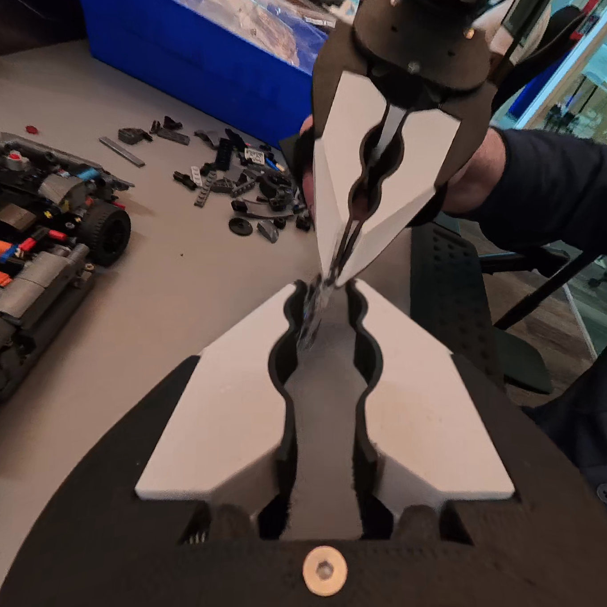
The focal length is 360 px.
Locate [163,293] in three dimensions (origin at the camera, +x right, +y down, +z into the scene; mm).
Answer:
(-107, -7, 290)

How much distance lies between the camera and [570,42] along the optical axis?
5.225 feet

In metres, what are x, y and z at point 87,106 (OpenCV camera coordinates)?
(-0.227, -0.207, 0.411)

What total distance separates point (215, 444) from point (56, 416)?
0.617ft

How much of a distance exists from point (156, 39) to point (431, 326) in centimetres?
45.0

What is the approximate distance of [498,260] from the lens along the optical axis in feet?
1.75

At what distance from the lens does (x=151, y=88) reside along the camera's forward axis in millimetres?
484

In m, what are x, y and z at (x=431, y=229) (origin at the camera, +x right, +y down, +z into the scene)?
(0.174, -0.097, 0.478)

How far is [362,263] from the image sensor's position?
0.16m

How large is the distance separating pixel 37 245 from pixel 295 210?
0.807 ft

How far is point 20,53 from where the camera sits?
0.43 m

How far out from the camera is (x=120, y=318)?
26.3 centimetres

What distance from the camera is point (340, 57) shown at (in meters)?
0.18

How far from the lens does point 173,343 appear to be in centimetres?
26.4

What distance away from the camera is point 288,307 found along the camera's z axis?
0.12 metres

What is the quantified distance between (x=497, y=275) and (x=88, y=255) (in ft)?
7.06

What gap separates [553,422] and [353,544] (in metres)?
0.36

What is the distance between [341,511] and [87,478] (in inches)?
7.90
